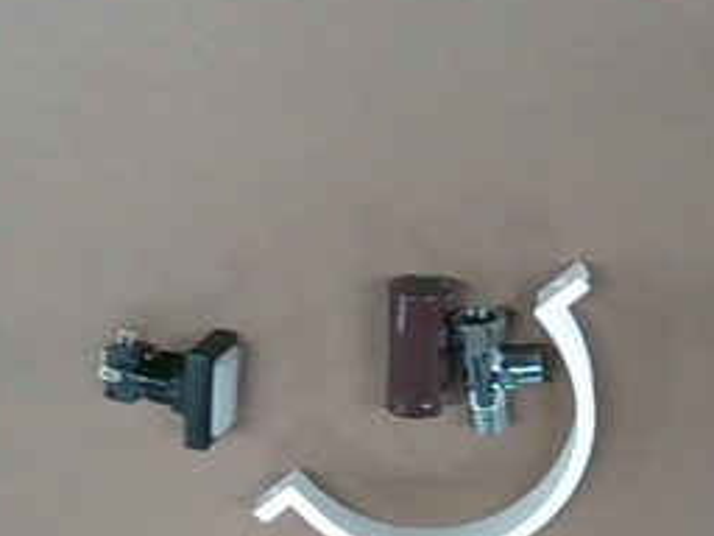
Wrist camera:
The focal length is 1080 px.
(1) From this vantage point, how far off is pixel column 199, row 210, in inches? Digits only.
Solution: 19.9
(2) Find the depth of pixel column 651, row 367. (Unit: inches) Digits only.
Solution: 19.6
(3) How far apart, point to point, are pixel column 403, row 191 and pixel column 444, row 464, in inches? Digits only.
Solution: 5.4
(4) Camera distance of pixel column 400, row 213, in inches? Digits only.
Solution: 19.4
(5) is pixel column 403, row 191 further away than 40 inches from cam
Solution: Nope.
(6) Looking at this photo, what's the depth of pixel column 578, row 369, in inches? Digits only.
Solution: 18.8
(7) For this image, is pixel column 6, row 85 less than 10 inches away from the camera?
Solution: Nope.
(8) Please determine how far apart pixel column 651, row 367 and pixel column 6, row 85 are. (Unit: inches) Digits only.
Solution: 12.6
